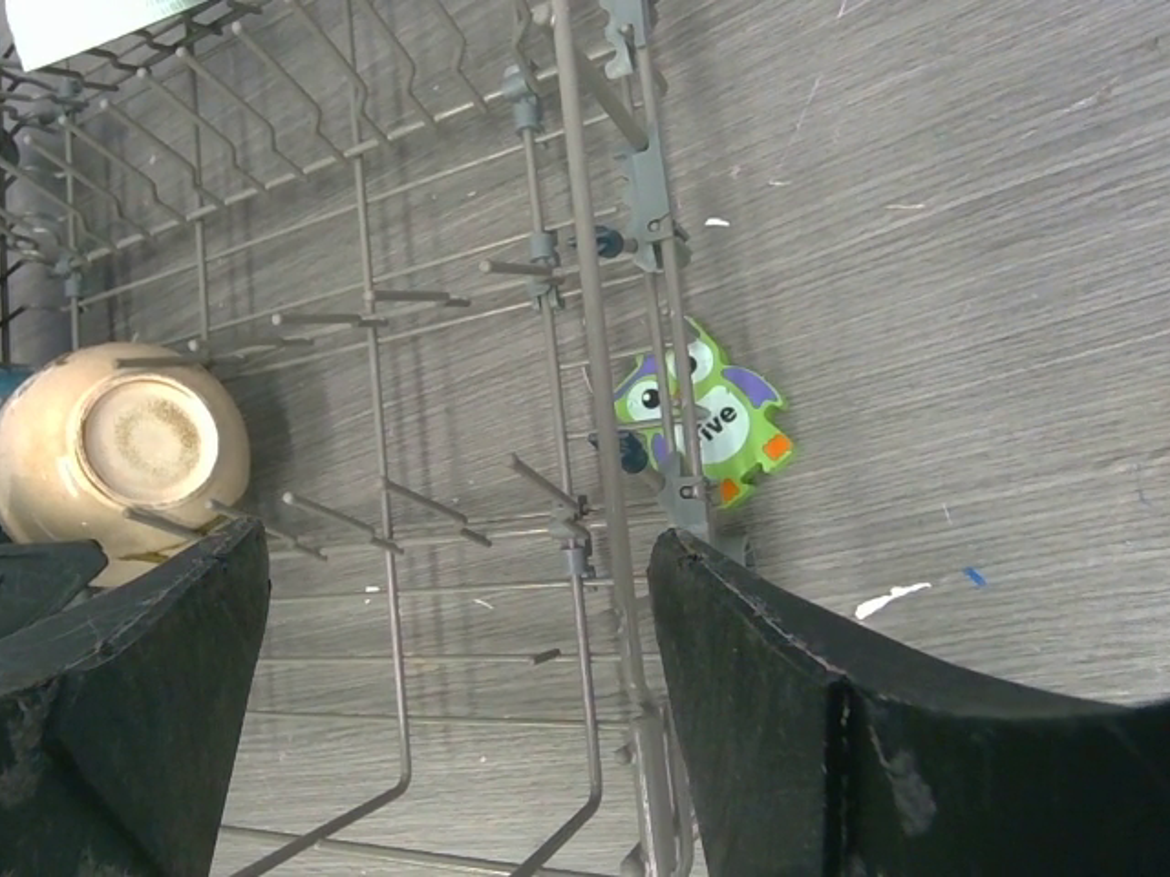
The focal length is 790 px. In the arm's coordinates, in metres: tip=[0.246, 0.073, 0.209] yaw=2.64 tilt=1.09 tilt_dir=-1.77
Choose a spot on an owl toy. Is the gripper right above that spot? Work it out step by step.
Owl toy: pixel (743, 446)
Going straight down, the gripper lands at: (711, 550)
Offset right in the image ≈ 0.018 m
Offset up in the image ≈ 0.038 m
Image right, in the arm's axes = (cos(yaw), sin(yaw)) = (cos(2.64), sin(2.64)) = (-0.877, 0.481)
Image up, in the arm's axes = (-sin(yaw), cos(yaw)) = (-0.481, -0.877)
Move = offset right × image right + offset up × image up = 0.018 × (-0.877, 0.481) + 0.038 × (-0.481, -0.877) = (-0.034, -0.025) m
New position = tip + move = (0.246, 0.073) + (-0.034, -0.025) = (0.212, 0.048) m
Length of the move = √((-0.034)² + (-0.025)²) = 0.042 m
Lined up (within 0.02 m)? 0.042 ≥ 0.02, so no
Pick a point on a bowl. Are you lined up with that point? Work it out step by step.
Bowl: pixel (119, 430)
Going straight down, the gripper lands at: (711, 550)
Offset right in the image ≈ -0.214 m
Offset up in the image ≈ 0.051 m
Image right, in the arm's axes = (cos(yaw), sin(yaw)) = (cos(2.64), sin(2.64)) = (-0.877, 0.481)
Image up, in the arm's axes = (-sin(yaw), cos(yaw)) = (-0.481, -0.877)
Move = offset right × image right + offset up × image up = -0.214 × (-0.877, 0.481) + 0.051 × (-0.481, -0.877) = (0.163, -0.148) m
New position = tip + move = (0.246, 0.073) + (0.163, -0.148) = (0.409, -0.075) m
Length of the move = √(0.163² + (-0.148)²) = 0.220 m
Lined up (within 0.02 m)? 0.220 ≥ 0.02, so no
